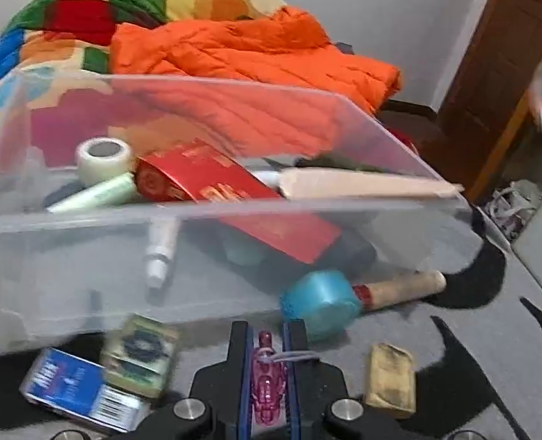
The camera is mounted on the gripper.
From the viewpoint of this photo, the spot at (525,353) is 23 centimetres away.
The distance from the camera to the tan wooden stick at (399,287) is 23 centimetres.
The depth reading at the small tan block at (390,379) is 17 centimetres.
